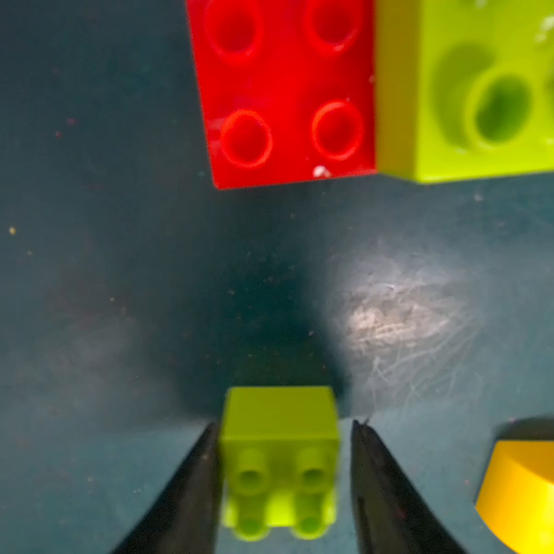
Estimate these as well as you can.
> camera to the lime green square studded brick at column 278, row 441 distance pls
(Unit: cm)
7.4
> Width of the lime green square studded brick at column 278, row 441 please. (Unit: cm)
2.8
